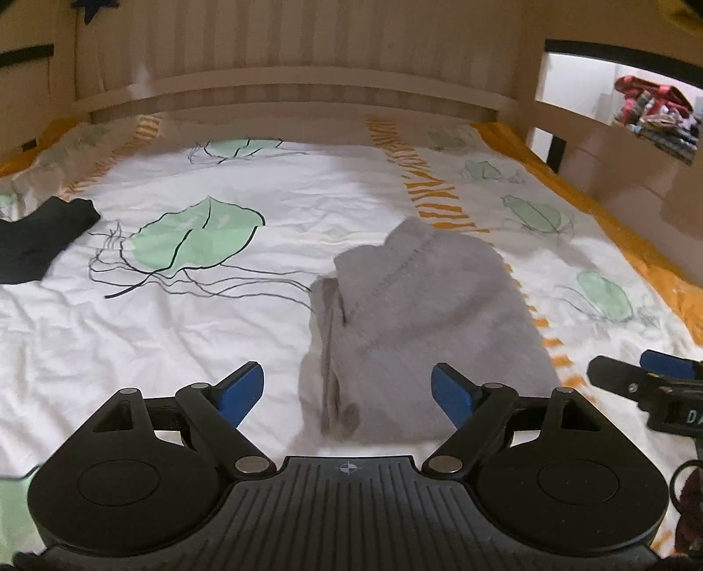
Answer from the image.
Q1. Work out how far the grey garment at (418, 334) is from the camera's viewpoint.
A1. Looks like 26.2 centimeters.

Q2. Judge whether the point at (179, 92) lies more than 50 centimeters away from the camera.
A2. yes

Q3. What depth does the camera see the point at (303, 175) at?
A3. Somewhere near 65.5 centimeters.

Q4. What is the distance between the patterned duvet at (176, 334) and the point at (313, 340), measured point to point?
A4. Best guess: 14.3 centimeters.

